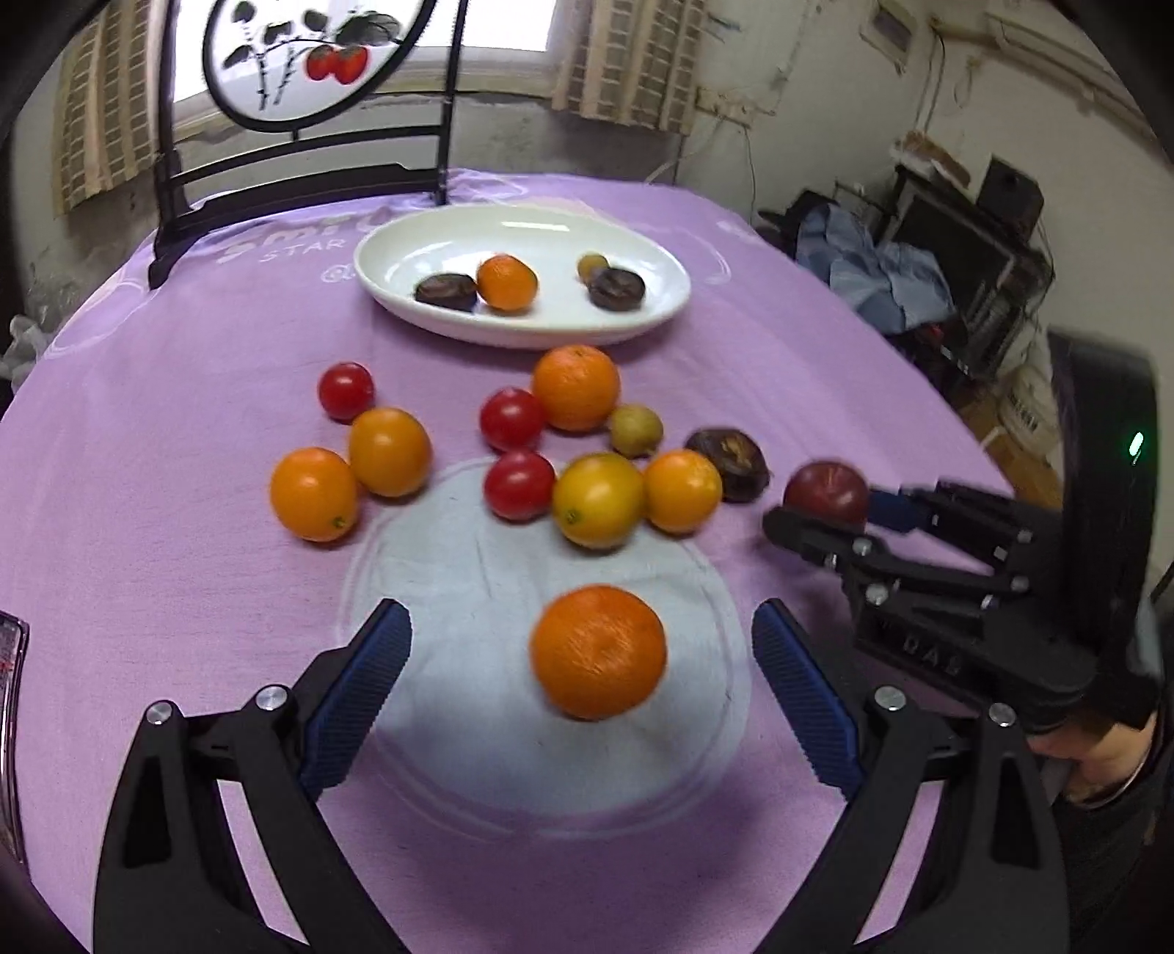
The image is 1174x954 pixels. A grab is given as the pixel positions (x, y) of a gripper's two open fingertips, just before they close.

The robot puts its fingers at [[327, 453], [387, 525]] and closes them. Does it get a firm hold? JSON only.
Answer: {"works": true}

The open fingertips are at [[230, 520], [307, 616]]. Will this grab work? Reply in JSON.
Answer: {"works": false, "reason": "misses"}

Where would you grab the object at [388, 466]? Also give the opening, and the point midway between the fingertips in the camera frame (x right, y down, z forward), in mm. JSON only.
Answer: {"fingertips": [[332, 440], [397, 529]], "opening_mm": 62, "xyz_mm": [-94, -1, 178]}

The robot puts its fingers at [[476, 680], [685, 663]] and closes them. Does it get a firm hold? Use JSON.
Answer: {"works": true}

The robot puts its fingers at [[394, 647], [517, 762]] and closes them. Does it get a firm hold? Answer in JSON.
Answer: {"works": false, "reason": "misses"}

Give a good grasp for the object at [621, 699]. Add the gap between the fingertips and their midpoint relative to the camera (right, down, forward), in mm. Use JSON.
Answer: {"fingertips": [[509, 616], [668, 714]], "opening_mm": 66, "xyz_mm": [3, 63, 146]}

